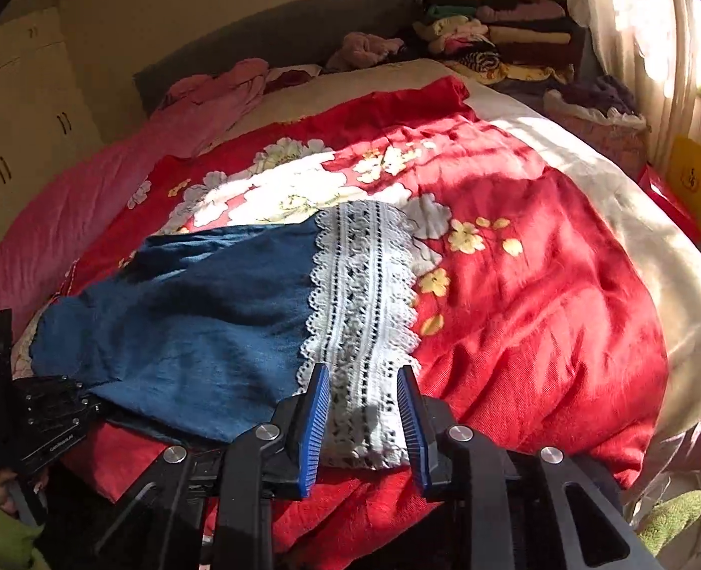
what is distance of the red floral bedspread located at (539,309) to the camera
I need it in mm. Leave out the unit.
171
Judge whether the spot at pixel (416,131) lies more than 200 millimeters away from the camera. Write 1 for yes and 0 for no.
1
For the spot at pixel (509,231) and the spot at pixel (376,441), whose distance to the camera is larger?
spot at pixel (509,231)
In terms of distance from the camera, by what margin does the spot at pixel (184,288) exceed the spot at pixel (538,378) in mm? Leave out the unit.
115
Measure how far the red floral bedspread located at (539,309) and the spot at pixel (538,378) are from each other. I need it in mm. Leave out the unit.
56
